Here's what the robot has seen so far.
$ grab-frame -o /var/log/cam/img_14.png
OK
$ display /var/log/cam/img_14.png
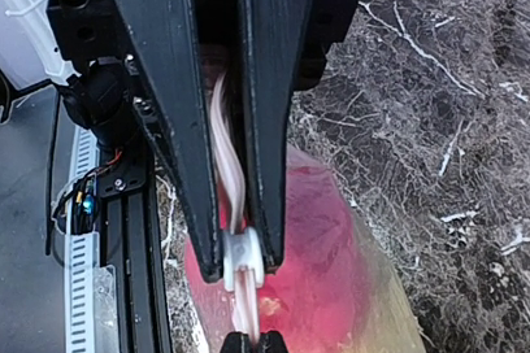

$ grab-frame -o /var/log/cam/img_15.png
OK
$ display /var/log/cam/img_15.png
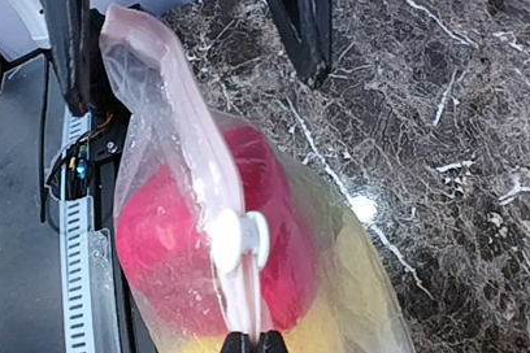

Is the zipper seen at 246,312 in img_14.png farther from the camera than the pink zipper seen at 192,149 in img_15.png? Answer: no
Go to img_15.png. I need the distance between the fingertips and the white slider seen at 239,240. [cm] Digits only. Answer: 2.6
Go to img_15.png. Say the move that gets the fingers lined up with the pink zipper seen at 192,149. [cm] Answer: left by 1.7 and up by 2.8
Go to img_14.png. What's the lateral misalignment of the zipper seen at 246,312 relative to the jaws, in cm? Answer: left by 0.2
